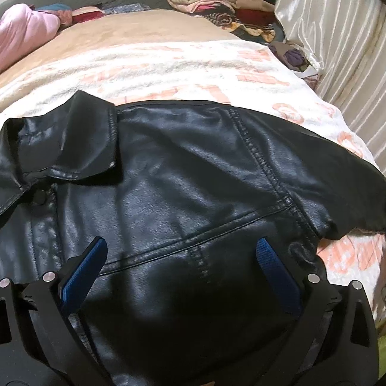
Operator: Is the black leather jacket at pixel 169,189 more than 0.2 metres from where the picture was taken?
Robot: no
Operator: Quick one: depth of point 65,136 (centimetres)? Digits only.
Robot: 13.6
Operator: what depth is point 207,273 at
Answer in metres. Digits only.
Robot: 0.117
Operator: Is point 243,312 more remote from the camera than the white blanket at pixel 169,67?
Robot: no
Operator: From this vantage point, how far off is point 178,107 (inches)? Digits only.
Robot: 7.1
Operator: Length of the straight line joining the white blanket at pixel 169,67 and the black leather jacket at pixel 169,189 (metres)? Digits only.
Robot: 0.253
